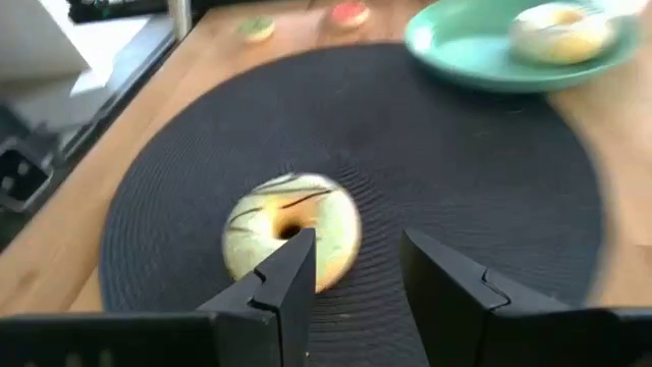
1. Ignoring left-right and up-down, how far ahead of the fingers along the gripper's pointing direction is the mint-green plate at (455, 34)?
Around 31.2 centimeters.
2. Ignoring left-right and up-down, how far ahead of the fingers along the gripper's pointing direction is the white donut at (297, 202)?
Around 8.8 centimeters.
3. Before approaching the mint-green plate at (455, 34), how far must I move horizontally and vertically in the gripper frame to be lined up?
12.9 centimeters to the right; 8.4 centimeters up.
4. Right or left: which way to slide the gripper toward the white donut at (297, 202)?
Left.
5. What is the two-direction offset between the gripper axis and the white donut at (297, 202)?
3.1 centimeters to the left; 2.4 centimeters down.
